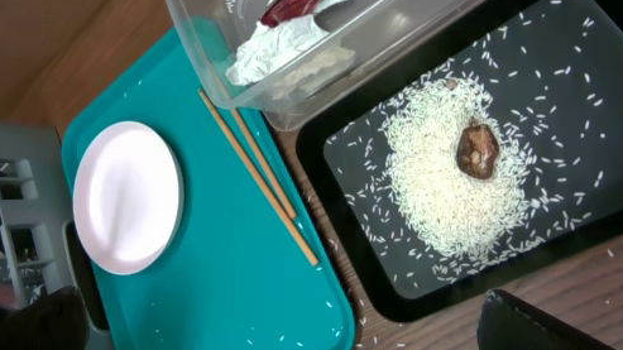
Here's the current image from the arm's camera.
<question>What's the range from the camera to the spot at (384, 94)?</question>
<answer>About 0.379 m.</answer>
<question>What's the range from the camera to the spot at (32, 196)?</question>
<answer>About 0.498 m.</answer>
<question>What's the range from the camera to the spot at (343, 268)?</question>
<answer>About 0.388 m.</answer>
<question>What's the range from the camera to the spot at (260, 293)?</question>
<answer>About 0.420 m.</answer>
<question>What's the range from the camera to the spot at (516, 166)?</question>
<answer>About 0.334 m.</answer>
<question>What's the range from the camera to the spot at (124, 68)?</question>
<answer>About 0.527 m.</answer>
